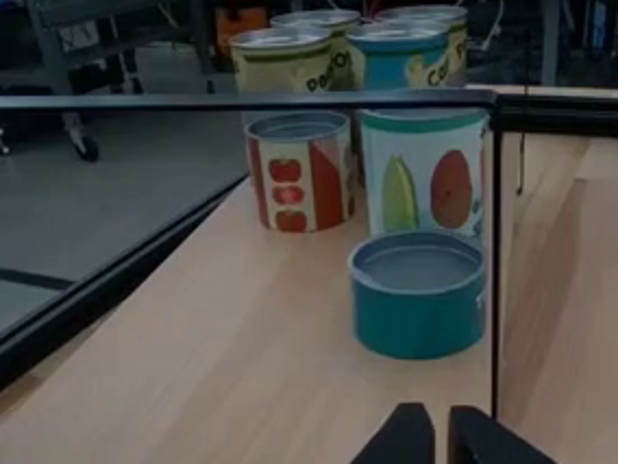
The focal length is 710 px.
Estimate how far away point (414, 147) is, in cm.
33.5
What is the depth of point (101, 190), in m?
3.124
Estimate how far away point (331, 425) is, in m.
0.278
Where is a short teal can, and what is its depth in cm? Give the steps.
Pixel: (416, 269)
Edge pixels: (353, 295), (484, 295)
Span in pixels = 484 - 353 = 131 px
True span ≈ 5.7 cm
Distance from the camera = focal length · true span / span in pixels = 710 · 5.7 / 131 = 30.9 cm
